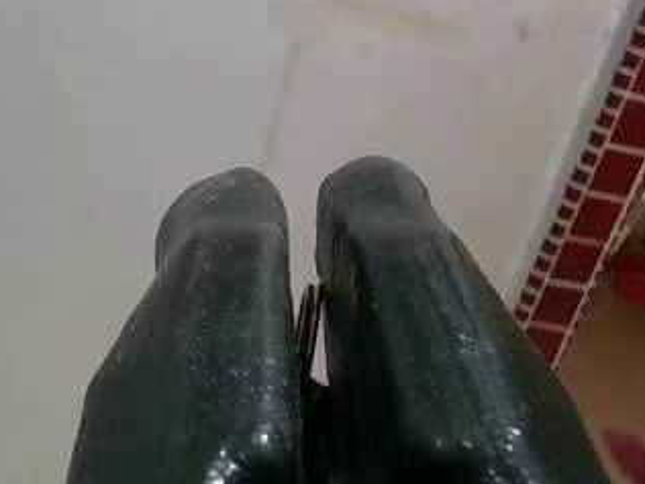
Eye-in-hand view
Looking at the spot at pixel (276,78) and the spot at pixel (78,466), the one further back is the spot at pixel (276,78).
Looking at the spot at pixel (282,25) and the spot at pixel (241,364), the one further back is the spot at pixel (282,25).
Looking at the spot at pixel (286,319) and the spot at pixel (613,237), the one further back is the spot at pixel (613,237).
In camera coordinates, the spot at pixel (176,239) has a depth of 80 mm.
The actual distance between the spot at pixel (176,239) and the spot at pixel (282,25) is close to 697 mm.
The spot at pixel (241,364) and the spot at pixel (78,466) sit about 14 mm from each other.
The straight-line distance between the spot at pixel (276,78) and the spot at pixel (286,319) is 718 mm.
